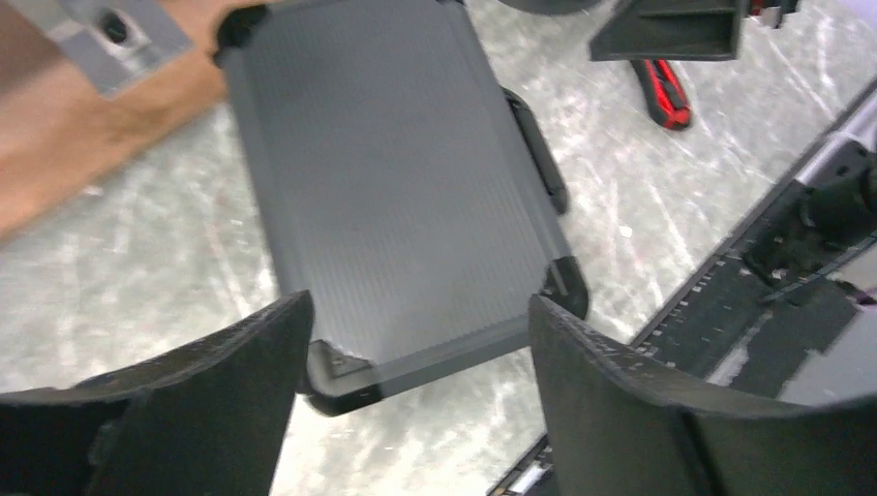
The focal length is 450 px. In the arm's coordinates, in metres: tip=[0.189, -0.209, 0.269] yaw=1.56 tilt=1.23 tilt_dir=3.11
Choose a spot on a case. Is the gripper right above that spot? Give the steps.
Case: at (403, 176)
Going straight down, the gripper lands at: (411, 355)
Offset right in the image ~ -0.010 m
Offset up in the image ~ 0.127 m
Image right, in the arm's axes = (cos(yaw), sin(yaw)) = (cos(1.56), sin(1.56)) = (0.011, 1.000)
Image up, in the arm's axes = (-sin(yaw), cos(yaw)) = (-1.000, 0.011)
Move = offset right * image right + offset up * image up = -0.010 * (0.011, 1.000) + 0.127 * (-1.000, 0.011) = (-0.127, -0.009) m
Target = tip + move = (0.189, -0.209) + (-0.127, -0.009) = (0.062, -0.218) m
Length of the move = sqrt((-0.127)**2 + (-0.009)**2) = 0.127 m
Lined up (within 0.02 m)? 0.127 >= 0.02, so no
